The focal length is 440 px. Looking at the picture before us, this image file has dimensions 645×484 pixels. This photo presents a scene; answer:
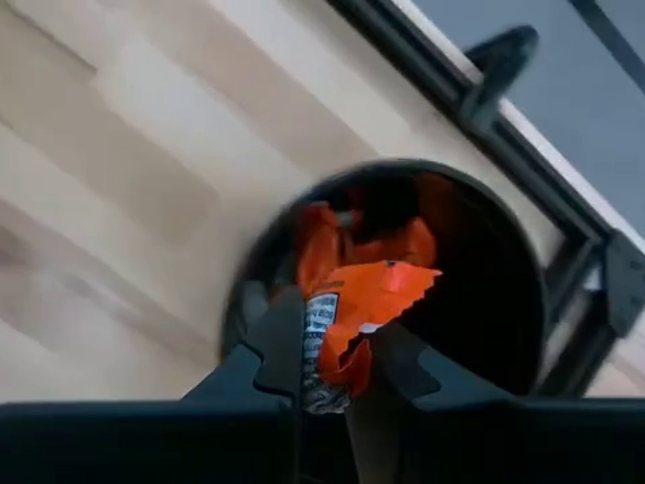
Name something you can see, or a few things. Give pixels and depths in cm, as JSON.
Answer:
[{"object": "orange wrapper", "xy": [364, 316], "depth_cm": 8.9}]

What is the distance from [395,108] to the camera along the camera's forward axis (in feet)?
0.975

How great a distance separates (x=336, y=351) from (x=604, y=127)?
1.713 m

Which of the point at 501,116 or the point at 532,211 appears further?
the point at 532,211

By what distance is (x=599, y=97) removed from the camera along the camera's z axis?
4.822ft

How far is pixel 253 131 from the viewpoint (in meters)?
0.267

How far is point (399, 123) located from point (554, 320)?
18.1 centimetres

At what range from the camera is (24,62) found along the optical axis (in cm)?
22.4

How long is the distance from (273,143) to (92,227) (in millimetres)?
119

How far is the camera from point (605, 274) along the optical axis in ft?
1.110

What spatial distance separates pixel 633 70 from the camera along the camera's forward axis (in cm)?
151.0

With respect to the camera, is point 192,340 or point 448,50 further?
point 448,50

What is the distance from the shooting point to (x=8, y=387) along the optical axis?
23.1cm

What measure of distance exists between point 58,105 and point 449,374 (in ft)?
0.827

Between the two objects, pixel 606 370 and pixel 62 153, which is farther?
pixel 606 370

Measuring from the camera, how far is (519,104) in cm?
136.1

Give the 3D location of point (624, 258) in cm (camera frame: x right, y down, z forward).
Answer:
(22.3, 1.2, 34.1)

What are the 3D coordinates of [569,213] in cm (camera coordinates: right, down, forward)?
(17.7, -2.1, 32.8)
